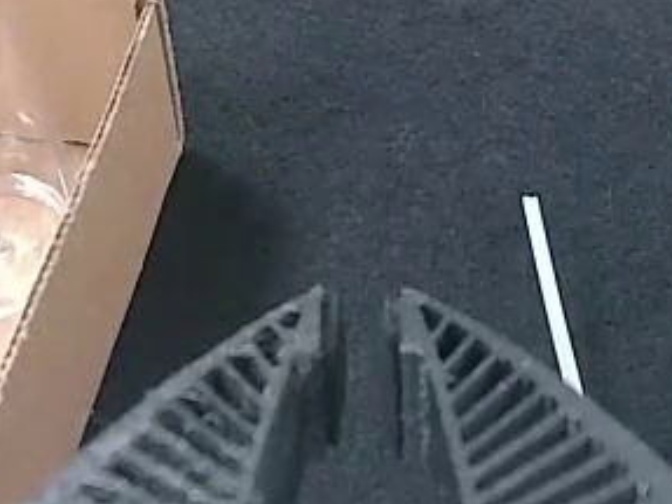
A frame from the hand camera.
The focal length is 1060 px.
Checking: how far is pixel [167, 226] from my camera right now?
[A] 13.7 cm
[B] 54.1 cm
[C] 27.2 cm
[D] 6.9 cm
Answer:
[C]
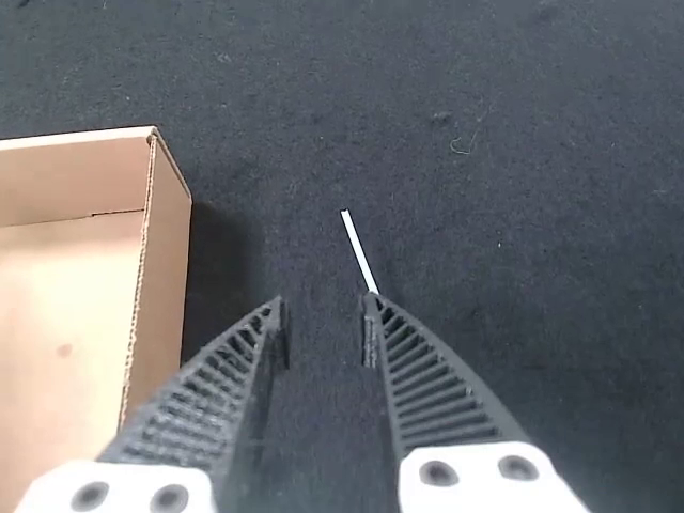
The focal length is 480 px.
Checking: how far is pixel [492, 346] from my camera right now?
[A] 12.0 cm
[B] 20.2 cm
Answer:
[B]
